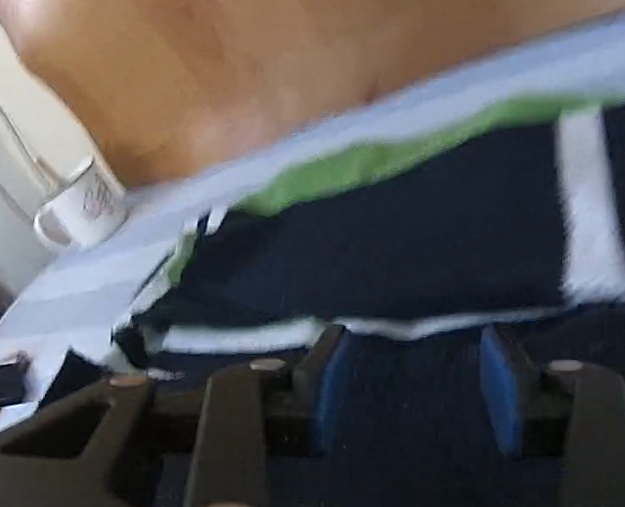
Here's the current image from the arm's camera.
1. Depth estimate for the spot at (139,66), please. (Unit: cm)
Around 72.7 centimeters.
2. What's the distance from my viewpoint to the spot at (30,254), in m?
Roughly 0.957 meters.
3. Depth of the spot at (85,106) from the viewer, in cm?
About 80.5 centimeters.
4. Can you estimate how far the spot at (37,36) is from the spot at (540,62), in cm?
I get 62.6 centimeters.
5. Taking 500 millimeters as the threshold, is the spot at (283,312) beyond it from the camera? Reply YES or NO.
NO.
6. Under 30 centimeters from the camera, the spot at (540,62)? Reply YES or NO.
NO.
